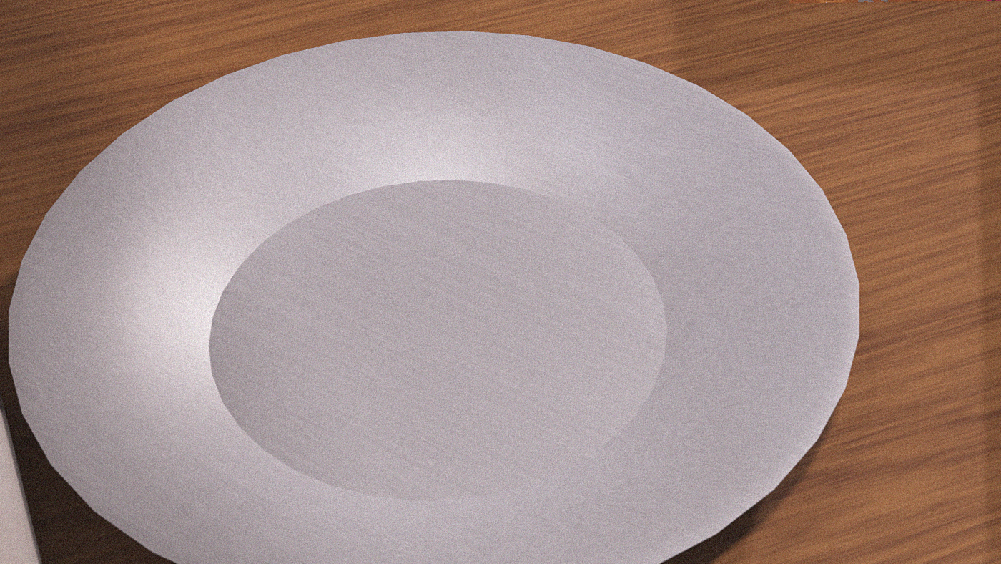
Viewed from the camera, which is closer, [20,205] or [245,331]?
[245,331]

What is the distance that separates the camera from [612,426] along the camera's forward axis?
0.294 metres

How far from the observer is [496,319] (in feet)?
1.030

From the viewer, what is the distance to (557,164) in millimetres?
341

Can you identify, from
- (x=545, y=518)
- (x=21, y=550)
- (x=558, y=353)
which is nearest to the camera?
(x=21, y=550)

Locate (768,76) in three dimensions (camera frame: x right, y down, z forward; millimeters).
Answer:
(58, -44, 373)

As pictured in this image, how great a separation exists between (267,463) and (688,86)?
0.116 metres

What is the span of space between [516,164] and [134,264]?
0.254 ft

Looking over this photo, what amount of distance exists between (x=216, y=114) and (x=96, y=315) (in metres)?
0.056

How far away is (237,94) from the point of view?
0.345 m

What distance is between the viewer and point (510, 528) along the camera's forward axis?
0.270 metres

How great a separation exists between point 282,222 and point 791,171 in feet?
0.318

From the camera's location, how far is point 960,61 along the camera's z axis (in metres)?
0.376

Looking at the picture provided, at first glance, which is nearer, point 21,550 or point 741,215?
point 21,550

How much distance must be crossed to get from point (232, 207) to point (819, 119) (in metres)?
0.123

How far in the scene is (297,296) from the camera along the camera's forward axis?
31.9 cm

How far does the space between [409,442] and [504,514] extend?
2.6cm

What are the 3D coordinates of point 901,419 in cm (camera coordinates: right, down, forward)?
(6.9, 2.4, 30.0)

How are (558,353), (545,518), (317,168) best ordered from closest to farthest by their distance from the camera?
(545,518)
(558,353)
(317,168)

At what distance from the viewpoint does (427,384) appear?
30.2cm

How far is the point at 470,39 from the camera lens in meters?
0.356

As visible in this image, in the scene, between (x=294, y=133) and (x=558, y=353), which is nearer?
(x=558, y=353)

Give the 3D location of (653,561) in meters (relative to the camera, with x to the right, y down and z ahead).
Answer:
(0.023, 0.041, 0.257)
